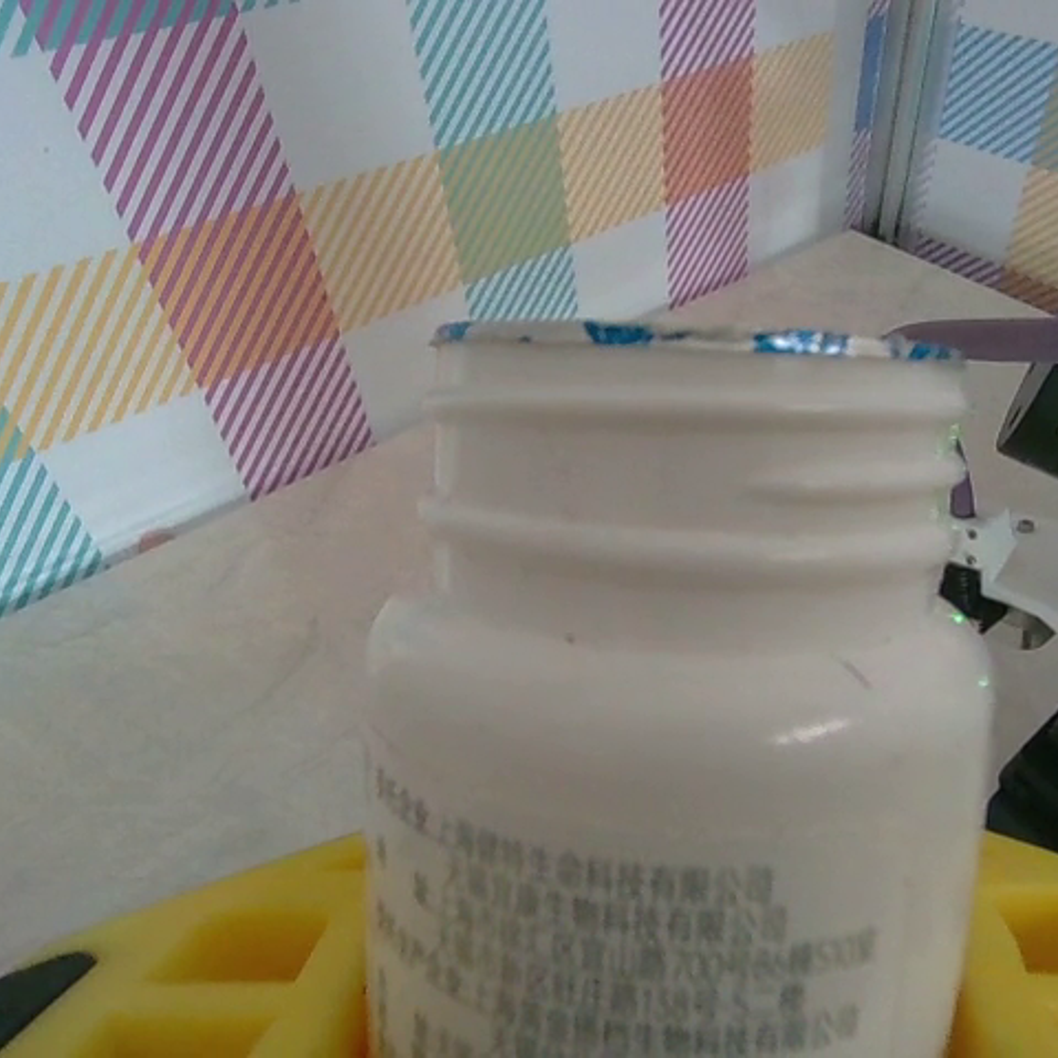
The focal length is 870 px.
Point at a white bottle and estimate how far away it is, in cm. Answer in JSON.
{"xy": [675, 728], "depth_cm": 4.8}
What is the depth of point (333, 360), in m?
0.54
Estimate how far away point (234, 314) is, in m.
0.49
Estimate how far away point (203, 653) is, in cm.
45.3
